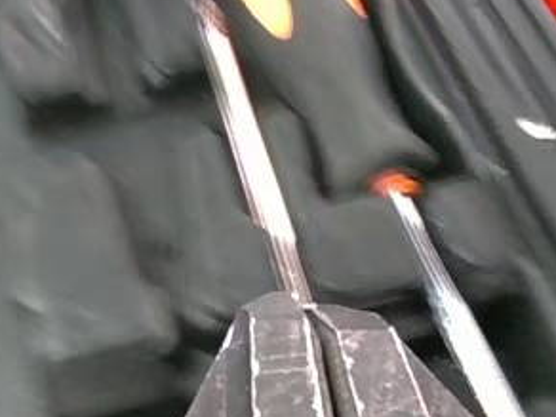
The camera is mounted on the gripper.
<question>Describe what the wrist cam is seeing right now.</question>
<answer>A close, slightly blurry view of a dark moulded tray holding tools with shiny metal shafts, at least one with a black and orange handle. The dark, worn gripper fingers come in from the bottom edge, near one of the shafts.</answer>
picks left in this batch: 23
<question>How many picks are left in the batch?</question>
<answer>There are 23 picks left in the batch.</answer>
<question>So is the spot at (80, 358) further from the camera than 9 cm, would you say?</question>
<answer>yes</answer>
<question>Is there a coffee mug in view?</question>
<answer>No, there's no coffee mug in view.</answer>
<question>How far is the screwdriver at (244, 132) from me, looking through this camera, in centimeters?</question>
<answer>14.3 cm</answer>
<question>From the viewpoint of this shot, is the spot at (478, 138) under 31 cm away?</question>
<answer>yes</answer>
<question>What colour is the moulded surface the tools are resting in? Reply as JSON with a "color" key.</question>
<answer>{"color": "black"}</answer>
